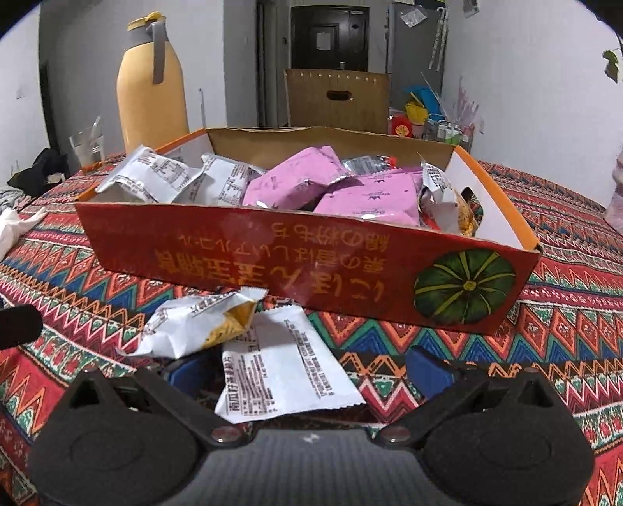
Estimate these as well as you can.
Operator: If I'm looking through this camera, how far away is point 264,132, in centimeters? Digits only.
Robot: 32.4
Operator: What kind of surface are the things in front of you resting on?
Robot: They are on a table covered with a colourful patterned cloth.
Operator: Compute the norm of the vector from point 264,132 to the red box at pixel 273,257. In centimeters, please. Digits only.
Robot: 24.3
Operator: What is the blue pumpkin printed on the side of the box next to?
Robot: The pumpkin printed on the box is green, not blue, and it is next to some Japanese writing.
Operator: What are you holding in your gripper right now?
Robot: Nothing, the gripper looks empty.
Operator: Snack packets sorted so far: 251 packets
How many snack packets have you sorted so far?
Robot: 251 packets
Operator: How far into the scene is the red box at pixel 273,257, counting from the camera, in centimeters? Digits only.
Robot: 15.7
